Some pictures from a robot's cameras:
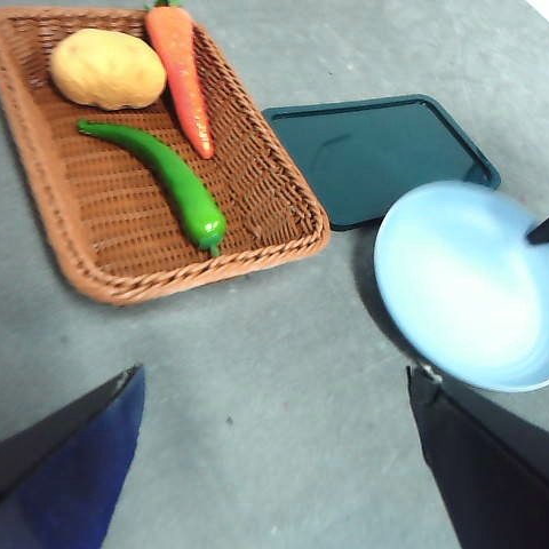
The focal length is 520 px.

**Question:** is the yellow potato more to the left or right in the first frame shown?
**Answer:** left

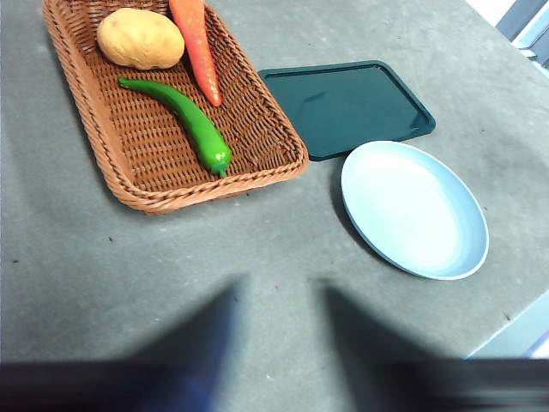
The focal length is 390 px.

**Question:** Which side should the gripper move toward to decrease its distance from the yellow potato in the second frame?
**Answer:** left

